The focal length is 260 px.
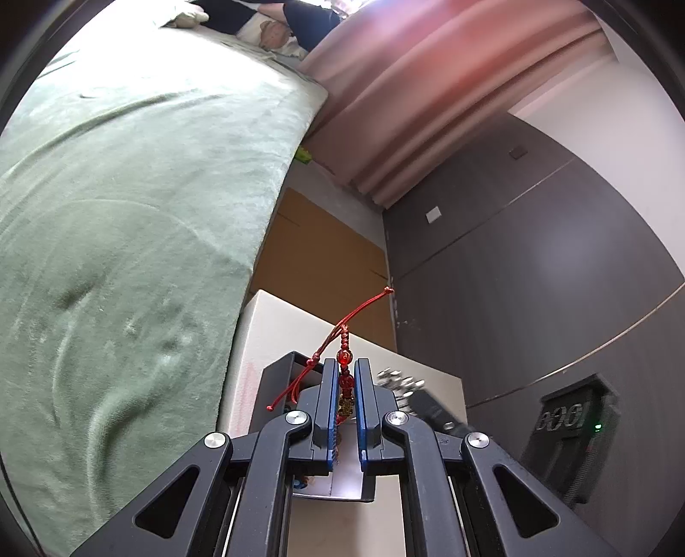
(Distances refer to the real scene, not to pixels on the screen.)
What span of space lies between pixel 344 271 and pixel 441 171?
922mm

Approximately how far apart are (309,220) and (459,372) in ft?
2.974

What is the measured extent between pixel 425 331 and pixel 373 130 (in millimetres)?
1094

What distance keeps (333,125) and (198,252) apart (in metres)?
1.366

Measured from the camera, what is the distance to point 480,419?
0.712 meters

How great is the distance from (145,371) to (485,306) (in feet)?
3.257

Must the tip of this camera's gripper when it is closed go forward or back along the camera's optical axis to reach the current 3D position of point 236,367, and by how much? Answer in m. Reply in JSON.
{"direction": "forward", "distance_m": 0.099}

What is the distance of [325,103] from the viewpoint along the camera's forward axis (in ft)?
3.807

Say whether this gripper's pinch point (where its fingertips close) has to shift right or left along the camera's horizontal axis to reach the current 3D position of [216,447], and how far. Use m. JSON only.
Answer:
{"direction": "left", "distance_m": 0.037}

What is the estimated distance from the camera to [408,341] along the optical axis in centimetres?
111.8

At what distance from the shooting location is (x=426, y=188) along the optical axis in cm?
147.9

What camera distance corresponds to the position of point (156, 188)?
238 millimetres

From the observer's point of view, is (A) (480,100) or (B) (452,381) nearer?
(B) (452,381)

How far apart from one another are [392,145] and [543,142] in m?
0.854

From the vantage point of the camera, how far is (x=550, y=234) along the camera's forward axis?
743 mm

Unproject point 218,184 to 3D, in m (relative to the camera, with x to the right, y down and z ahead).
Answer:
(-0.176, -0.158, 0.313)

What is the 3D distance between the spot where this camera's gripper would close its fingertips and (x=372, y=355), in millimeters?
237

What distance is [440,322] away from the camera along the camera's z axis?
3.371 feet

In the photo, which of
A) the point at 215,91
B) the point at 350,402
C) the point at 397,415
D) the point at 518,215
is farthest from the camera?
the point at 518,215

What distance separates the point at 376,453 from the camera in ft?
0.224

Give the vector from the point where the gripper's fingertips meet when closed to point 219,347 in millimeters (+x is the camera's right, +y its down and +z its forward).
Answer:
(-116, 12, 94)

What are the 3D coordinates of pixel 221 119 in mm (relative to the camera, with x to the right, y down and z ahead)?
(-241, -347, 386)

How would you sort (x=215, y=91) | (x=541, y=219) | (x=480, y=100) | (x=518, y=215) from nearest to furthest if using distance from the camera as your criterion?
(x=215, y=91) → (x=541, y=219) → (x=518, y=215) → (x=480, y=100)

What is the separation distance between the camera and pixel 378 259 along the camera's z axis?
4.679 feet

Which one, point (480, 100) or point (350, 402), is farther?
point (480, 100)

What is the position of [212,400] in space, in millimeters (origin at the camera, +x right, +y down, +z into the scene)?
(-114, 88, 195)

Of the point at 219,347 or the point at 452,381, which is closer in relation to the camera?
the point at 219,347
